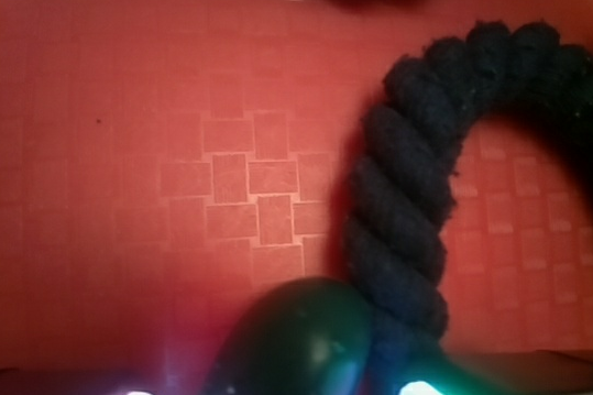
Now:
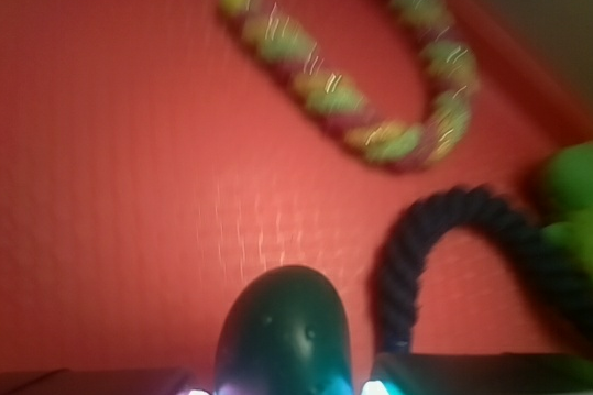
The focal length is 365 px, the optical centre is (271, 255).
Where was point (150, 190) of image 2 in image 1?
out of view
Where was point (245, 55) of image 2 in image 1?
out of view
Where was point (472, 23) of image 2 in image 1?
out of view
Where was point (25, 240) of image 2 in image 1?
out of view
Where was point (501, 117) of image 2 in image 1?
out of view
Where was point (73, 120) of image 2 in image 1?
out of view
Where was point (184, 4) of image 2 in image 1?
out of view
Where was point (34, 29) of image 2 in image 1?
out of view
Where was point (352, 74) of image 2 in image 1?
out of view
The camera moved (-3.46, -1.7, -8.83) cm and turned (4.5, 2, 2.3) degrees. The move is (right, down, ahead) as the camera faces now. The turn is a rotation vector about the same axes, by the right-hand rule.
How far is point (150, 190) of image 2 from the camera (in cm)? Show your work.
In image 1: out of view, so can't triangulate
Depth ≈ 14.9 cm
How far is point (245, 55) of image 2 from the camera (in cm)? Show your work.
In image 1: out of view, so can't triangulate
Depth ≈ 16.1 cm
